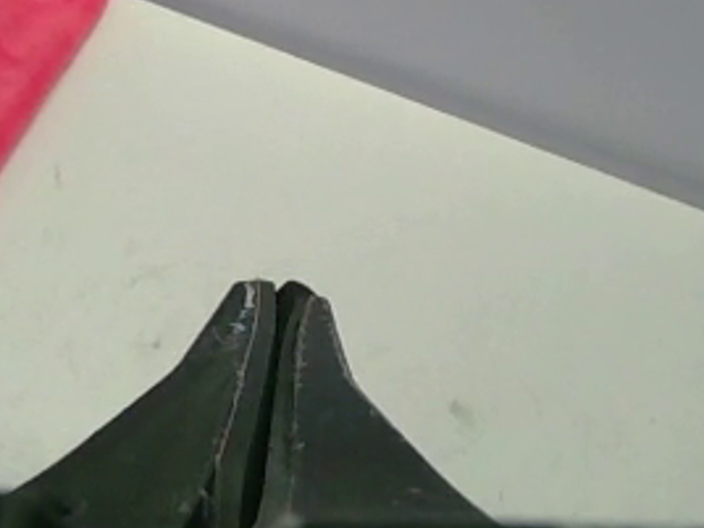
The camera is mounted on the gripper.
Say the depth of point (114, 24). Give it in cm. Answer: approximately 74.3 cm
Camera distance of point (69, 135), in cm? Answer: approximately 67.3 cm
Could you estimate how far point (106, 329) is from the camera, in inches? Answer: approximately 23.8 in
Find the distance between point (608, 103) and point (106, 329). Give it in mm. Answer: approximately 421 mm
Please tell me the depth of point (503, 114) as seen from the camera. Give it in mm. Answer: approximately 818 mm
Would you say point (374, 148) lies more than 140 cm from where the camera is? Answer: no
